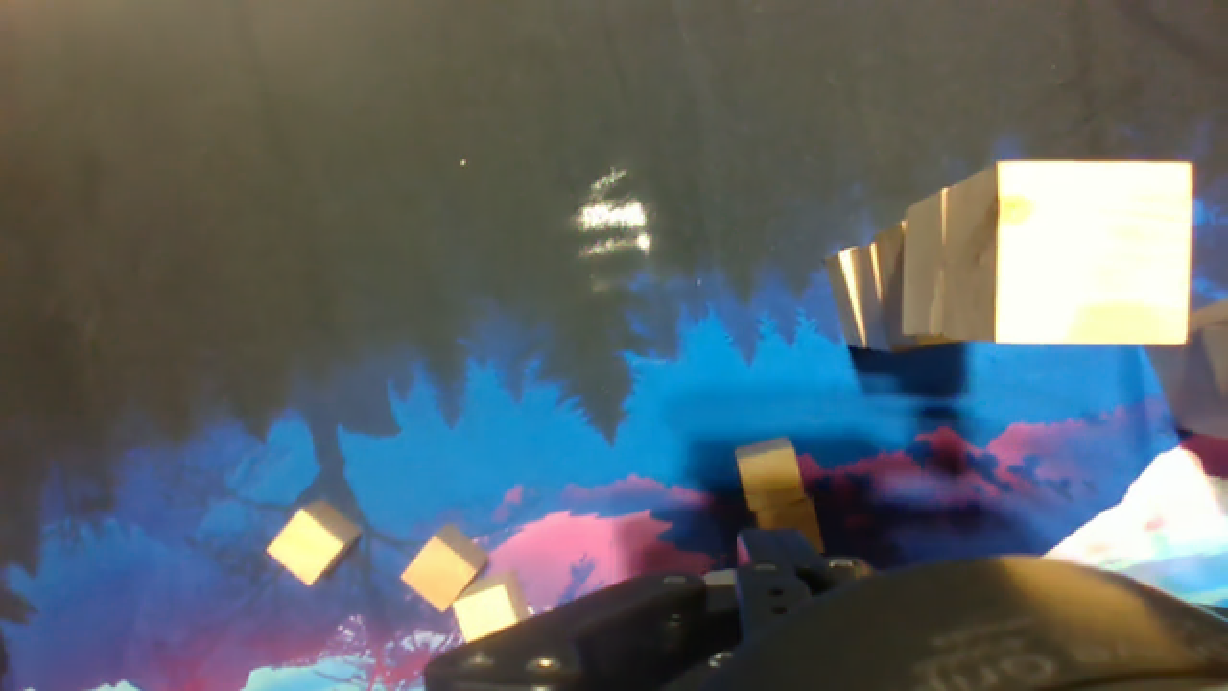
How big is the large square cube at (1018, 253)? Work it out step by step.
True size ≈ 8.6 cm
Opposite edges: (918, 253), (1190, 253)
Size in pixels = 1190 − 918 = 272 px
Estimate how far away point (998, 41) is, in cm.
46.7
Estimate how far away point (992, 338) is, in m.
0.24
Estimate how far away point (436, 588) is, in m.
0.46
